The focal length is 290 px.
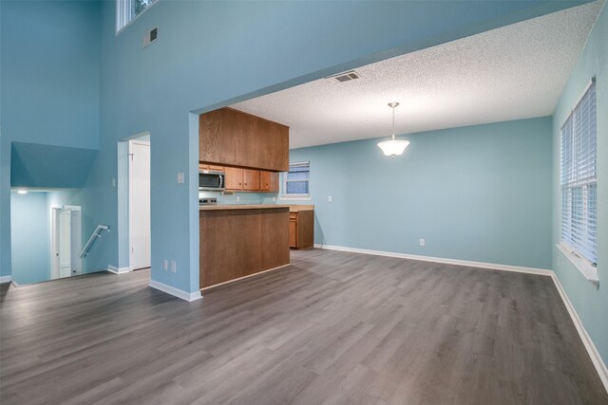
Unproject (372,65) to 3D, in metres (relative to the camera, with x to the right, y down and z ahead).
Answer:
(0.66, -1.31, 2.80)

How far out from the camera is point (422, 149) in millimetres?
5500

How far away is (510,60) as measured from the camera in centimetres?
268

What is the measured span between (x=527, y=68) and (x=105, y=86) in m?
5.76

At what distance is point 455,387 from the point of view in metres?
1.79

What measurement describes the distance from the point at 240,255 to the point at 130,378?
2359 mm

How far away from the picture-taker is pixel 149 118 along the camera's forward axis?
12.6ft

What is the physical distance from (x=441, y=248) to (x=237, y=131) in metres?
4.04

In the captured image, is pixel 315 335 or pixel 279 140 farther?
pixel 279 140

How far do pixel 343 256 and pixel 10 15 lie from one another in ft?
20.8

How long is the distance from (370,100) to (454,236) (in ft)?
9.70

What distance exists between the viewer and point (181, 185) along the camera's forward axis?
3352 millimetres

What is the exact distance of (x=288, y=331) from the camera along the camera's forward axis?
2531mm

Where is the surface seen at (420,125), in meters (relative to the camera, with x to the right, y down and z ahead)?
(2.01, -1.33, 5.05)

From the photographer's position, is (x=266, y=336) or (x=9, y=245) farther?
(x=9, y=245)

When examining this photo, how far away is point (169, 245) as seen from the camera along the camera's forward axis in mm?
3553

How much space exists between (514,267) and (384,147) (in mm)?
2894

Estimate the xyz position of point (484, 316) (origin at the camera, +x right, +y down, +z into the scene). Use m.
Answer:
(1.79, 1.12, 2.89)

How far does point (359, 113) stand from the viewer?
14.2 feet

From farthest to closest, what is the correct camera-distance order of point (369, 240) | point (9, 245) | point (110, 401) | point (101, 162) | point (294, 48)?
point (369, 240), point (101, 162), point (9, 245), point (294, 48), point (110, 401)

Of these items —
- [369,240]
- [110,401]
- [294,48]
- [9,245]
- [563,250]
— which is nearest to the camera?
[110,401]

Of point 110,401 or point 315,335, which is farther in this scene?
point 315,335

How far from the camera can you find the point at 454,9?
1.65m
